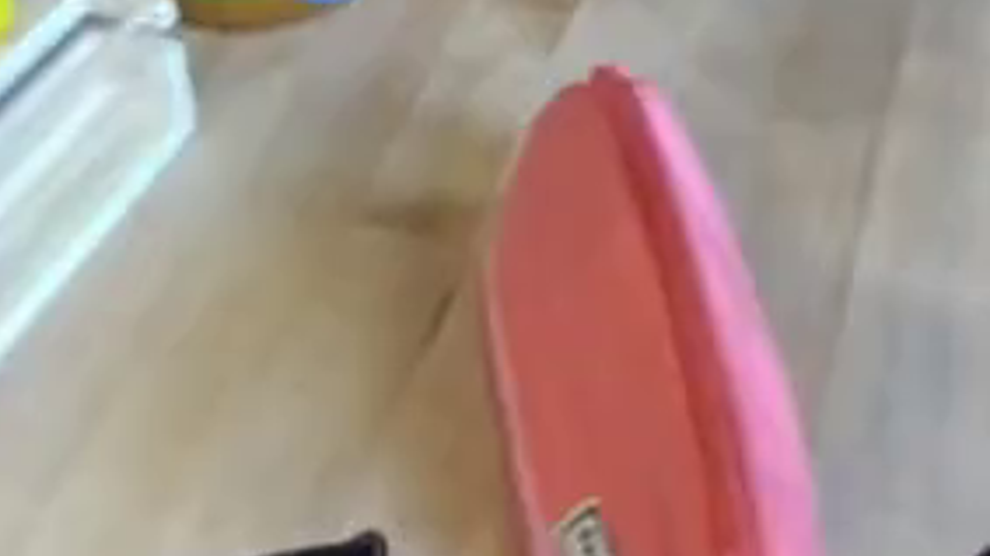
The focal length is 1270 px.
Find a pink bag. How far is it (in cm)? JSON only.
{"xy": [659, 463], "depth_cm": 31.8}
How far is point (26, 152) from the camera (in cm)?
44.5
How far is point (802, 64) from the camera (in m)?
0.493
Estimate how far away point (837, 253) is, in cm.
44.7
